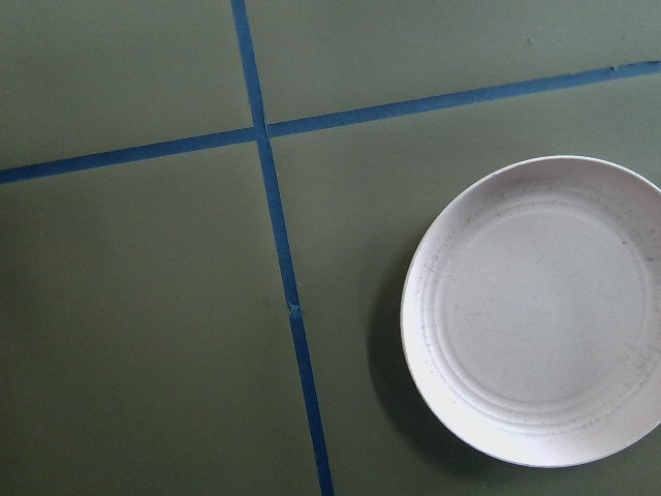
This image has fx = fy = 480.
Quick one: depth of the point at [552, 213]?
Its depth is about 0.352m.

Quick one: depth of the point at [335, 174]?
Its depth is about 0.353m.

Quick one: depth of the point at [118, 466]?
Its depth is about 0.361m.

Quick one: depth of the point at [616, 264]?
Its depth is about 0.357m.

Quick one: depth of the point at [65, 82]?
Its depth is about 0.342m.

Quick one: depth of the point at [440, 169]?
Its depth is about 0.356m.

